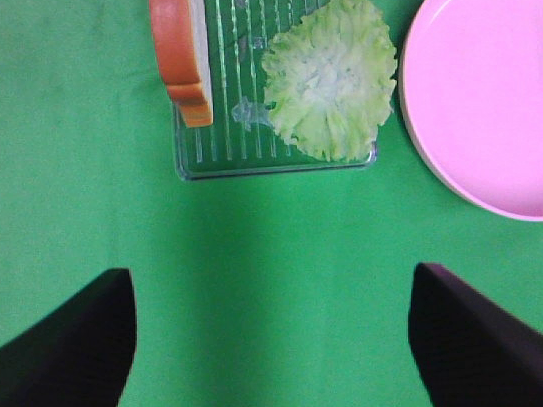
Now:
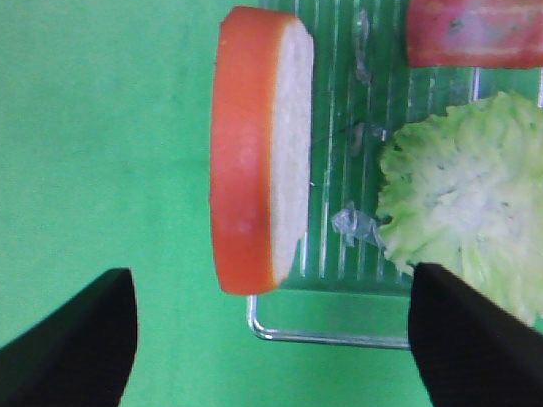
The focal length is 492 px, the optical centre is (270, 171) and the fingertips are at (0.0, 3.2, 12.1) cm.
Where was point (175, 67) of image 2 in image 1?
[94, 5]
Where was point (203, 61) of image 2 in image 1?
out of view
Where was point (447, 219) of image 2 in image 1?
[314, 98]
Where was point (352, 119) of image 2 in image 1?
[237, 34]
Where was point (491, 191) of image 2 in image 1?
[338, 65]
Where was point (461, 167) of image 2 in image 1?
[317, 58]
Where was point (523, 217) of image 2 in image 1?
[359, 70]
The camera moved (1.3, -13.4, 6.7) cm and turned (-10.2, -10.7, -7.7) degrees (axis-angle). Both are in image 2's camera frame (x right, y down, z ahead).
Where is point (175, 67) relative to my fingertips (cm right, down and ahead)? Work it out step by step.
Match in image 1: (94, 5)
Lens distortion: small
Corrected for the turn = (94, 5) rotated by (10.2, 10.7, 7.7) degrees = (212, -107)
Disparity in y = -107 - 67 = -174 px
Pixels from centre = -107 - 171 = -278 px
Depth = (focal length * move down - pixels from centre * move ahead) / disparity = (492 * (-13.4) - (-278) * 6.7) / (-174) = (-6592.8 - (-1862.6)) / (-174) = -4730.2 / (-174) = 27.2 cm
Right of the camera = (x - centre x) * depth / focal length = (175 - 270) * 27.2 / 492 = -5.3 cm
Down from the camera = (y - centre y) * depth / focal length = (67 - 171) * 27.2 / 492 = -5.7 cm
From the fingertips = (right, down, depth) - fingertips = (-5.3, -5.7, 27.2) - (0.0, 3.2, 12.1) = (-5.3, -8.9, 15.1) cm
Between the fingers? no
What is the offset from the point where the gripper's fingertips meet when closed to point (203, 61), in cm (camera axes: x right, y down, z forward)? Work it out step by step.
Match in image 1: out of view, so can't triangulate
Depth by eye ~ 27.3 cm
Right of the camera = (x - centre x) * depth / focal length = (203 - 270) * 27.3 / 492 = -3.7 cm
Down from the camera = (y - centre y) * depth / focal length = (61 - 171) * 27.3 / 492 = -6.1 cm
From the fingertips = (right, down, depth) - fingertips = (-3.7, -6.1, 27.3) - (0.0, 3.2, 12.1) = (-3.7, -9.3, 15.2) cm
Between the fingers? no
